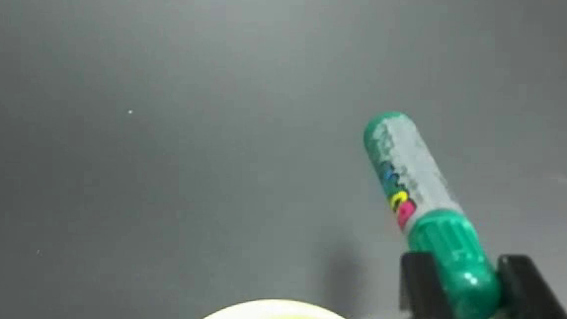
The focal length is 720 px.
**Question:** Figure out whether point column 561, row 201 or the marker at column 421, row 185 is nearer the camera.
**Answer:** The marker at column 421, row 185 is nearer.

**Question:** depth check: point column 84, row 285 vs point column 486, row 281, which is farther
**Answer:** Point column 84, row 285 sits farther back.

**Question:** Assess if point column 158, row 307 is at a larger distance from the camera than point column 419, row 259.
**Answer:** yes

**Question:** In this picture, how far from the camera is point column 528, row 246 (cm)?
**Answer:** About 33.2 cm.

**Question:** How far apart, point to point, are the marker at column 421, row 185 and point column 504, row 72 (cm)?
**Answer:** Best guess: 19.2 cm.

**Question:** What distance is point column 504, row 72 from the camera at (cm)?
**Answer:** Maybe 37.1 cm.

